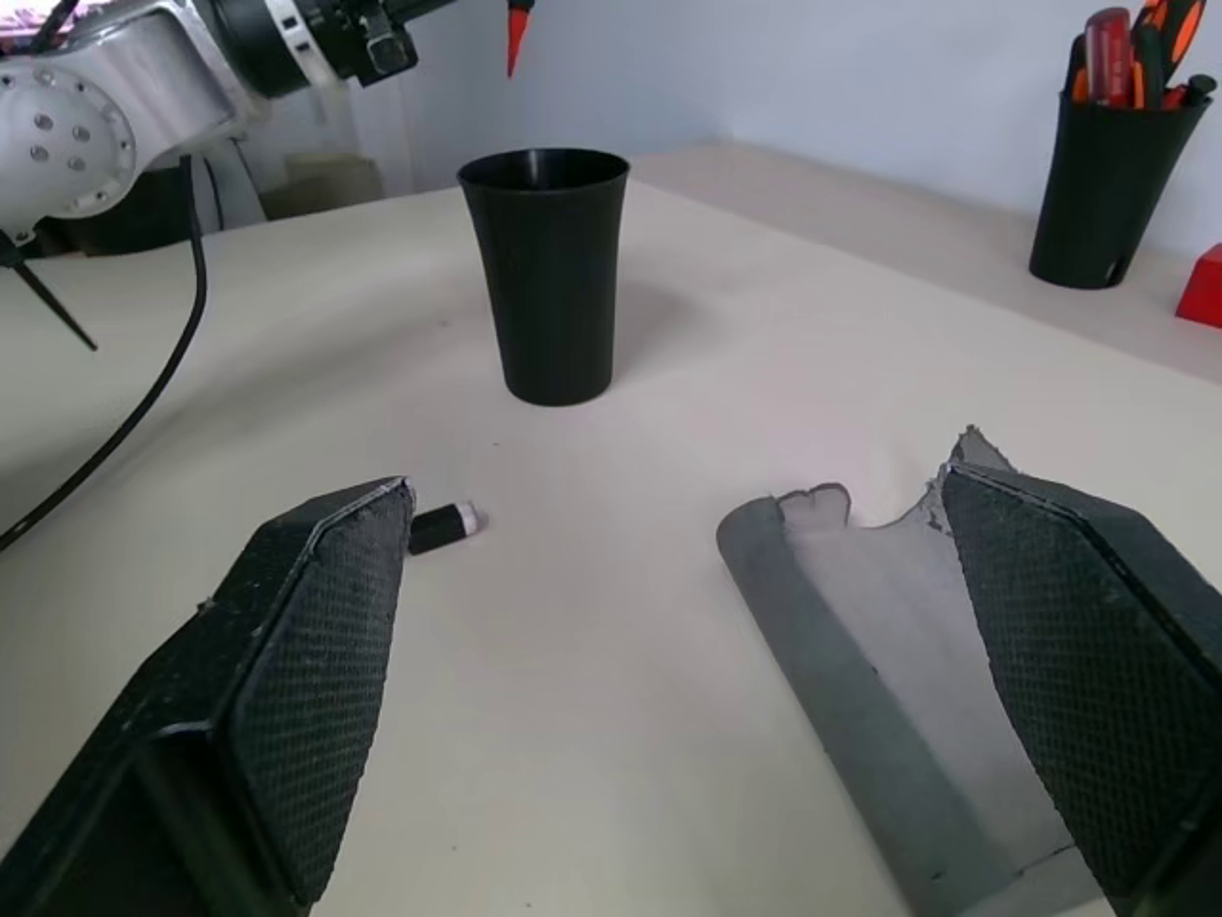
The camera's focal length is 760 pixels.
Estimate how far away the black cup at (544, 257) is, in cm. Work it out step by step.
Actual span ≈ 12.7 cm
Edges: (544, 149), (544, 404)
Apparent span = 404 - 149 = 255 px
Distance from the camera = focal length · actual span / apparent span = 760 · 12.7 / 255 = 37.9 cm
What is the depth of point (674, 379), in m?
0.410
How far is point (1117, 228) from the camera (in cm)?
47.3
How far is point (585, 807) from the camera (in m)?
0.213
